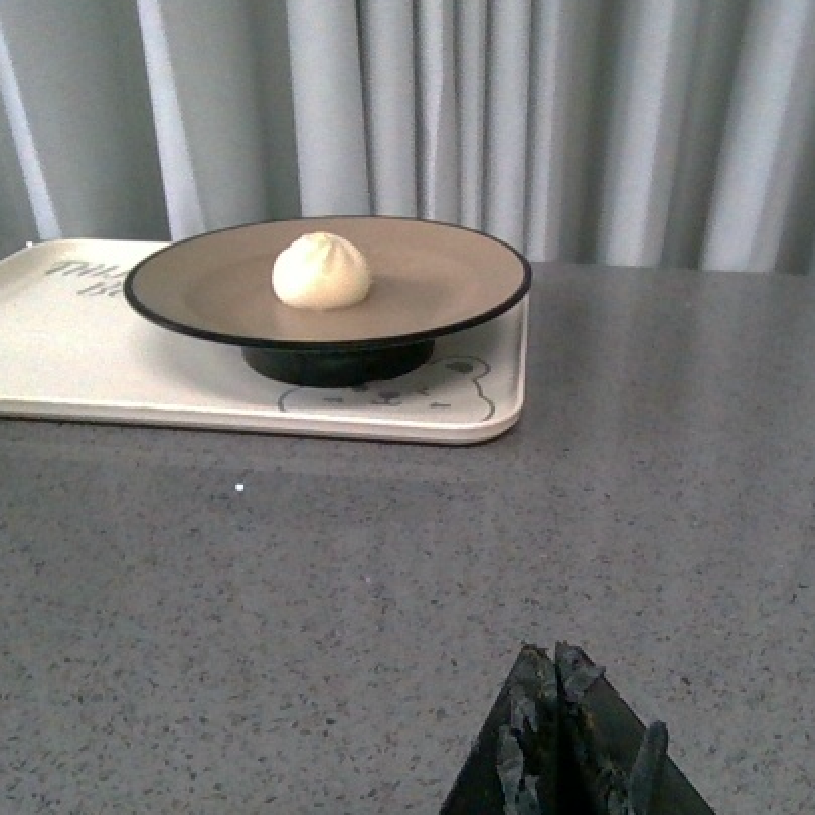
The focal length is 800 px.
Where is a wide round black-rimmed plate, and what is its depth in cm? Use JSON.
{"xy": [441, 276], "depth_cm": 50.5}
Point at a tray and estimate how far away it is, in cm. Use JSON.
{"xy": [35, 337], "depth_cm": 50.2}
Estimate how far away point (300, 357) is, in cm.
43.8
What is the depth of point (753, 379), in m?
0.479
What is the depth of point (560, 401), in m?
0.444
